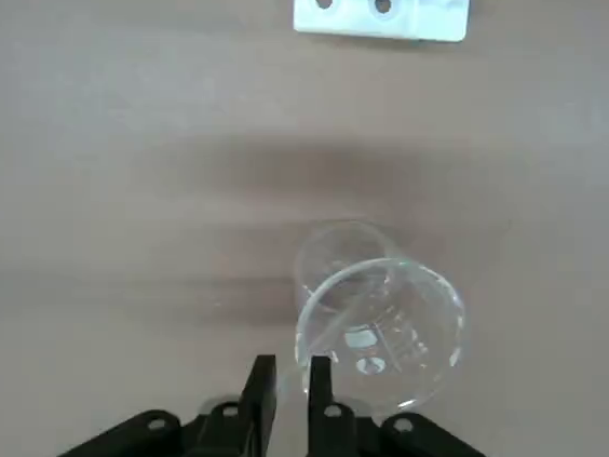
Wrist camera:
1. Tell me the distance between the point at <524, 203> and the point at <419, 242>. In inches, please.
approximately 3.0 inches
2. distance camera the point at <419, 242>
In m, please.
approximately 0.276 metres
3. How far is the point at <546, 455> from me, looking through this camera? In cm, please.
approximately 32.6 centimetres
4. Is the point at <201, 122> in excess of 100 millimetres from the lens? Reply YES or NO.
YES
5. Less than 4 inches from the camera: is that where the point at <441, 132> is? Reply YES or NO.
NO
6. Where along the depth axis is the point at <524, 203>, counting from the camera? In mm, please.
approximately 276 millimetres
